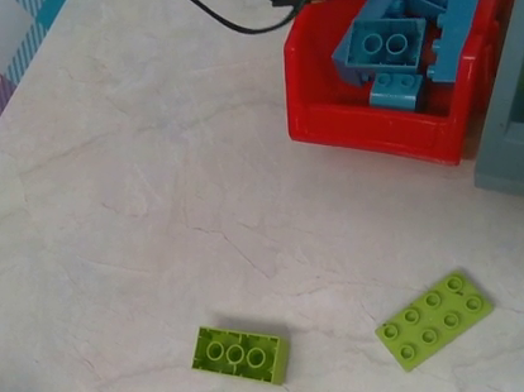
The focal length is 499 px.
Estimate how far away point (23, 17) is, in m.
0.64
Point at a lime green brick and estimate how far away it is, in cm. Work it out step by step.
Position in the image: (240, 354)
Opposite edges: (195, 345), (288, 362)
Apparent span = sqrt((288 - 195)^2 + (362 - 345)^2) = 95 px
Real span ≈ 6.9 cm
Depth = focal length * real span / apparent span = 499 * 6.9 / 95 = 36.2 cm
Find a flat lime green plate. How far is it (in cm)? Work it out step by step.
Position in the image: (435, 320)
Opposite edges: (390, 352), (477, 286)
Apparent span = sqrt((477 - 390)^2 + (352 - 286)^2) = 109 px
Real span ≈ 6.5 cm
Depth = focal length * real span / apparent span = 499 * 6.5 / 109 = 29.8 cm
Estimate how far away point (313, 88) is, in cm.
35.5
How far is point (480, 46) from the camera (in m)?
0.27
